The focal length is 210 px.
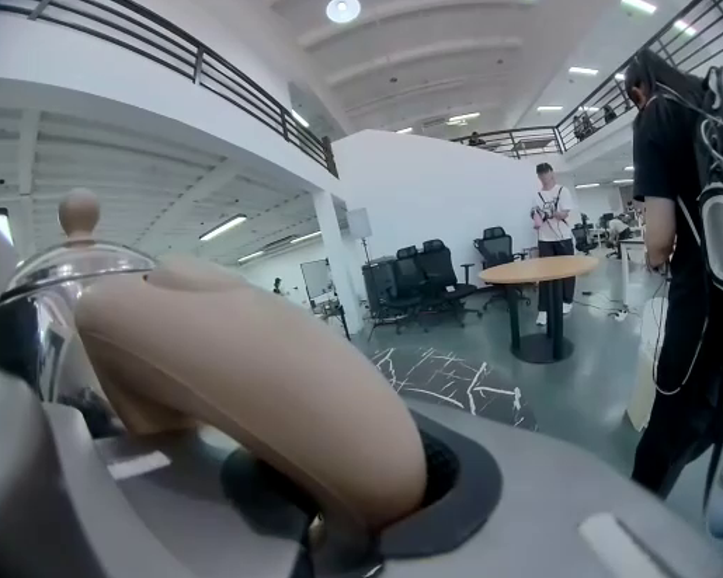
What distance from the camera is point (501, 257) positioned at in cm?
284.9

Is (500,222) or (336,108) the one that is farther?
(336,108)

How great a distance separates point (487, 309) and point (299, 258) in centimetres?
509.2

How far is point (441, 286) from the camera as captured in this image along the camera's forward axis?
282.4 cm

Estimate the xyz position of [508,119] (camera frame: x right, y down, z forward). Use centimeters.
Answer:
(509.2, -601.0, 533.7)

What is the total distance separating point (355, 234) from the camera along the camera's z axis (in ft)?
9.47

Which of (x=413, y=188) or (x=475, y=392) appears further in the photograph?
(x=413, y=188)

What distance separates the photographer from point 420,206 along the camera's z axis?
12.368 feet

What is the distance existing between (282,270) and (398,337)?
15.171ft

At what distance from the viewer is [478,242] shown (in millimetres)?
3232

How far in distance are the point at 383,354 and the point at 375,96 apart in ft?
26.10

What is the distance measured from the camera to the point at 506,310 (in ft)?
8.54

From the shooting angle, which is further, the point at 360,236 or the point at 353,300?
the point at 353,300

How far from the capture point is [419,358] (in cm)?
70.9

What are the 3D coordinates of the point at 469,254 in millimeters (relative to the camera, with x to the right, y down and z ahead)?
(1978, -641, 3601)

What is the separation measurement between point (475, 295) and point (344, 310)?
2.43 m

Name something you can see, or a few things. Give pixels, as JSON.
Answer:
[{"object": "thick beige handle", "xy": [249, 389]}]

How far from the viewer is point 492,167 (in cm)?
332.6
